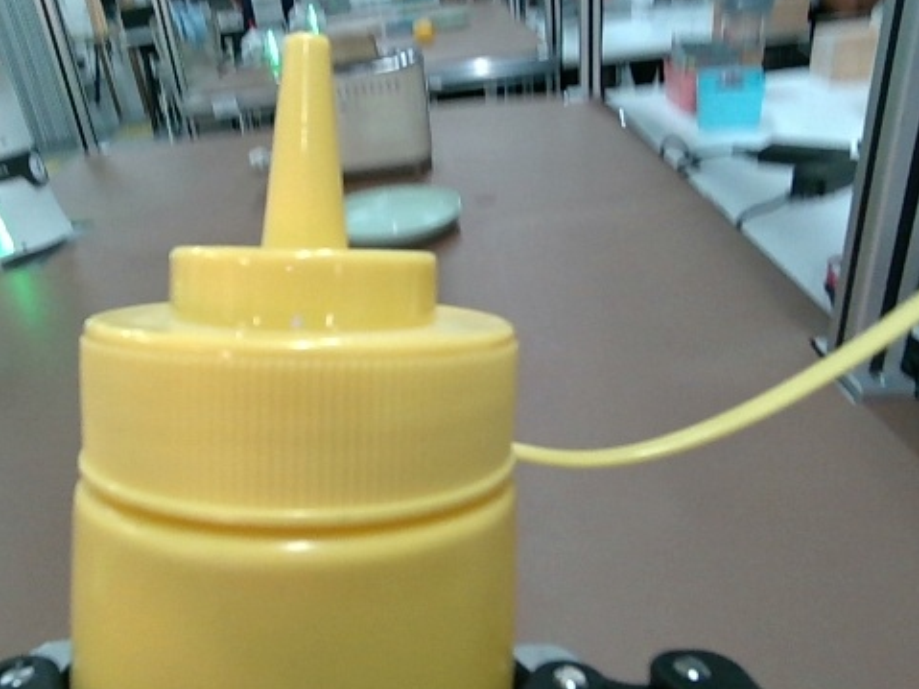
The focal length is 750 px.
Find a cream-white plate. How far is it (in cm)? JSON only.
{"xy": [394, 215], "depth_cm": 102.3}
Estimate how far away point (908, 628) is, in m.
0.379
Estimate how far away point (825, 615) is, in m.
0.392
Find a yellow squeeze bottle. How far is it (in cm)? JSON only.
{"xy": [296, 509], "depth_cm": 8.7}
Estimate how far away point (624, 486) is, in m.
0.501
